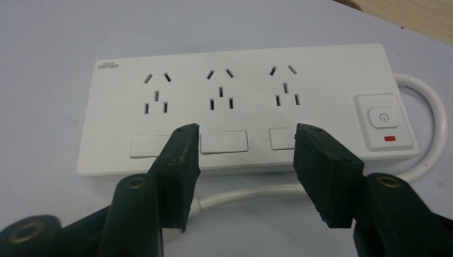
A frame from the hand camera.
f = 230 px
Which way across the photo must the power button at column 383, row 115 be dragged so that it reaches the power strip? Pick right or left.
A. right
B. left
B
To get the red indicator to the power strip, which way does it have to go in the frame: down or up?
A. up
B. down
A
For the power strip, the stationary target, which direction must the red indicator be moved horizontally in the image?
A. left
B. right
A
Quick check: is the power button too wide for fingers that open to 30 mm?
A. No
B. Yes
A
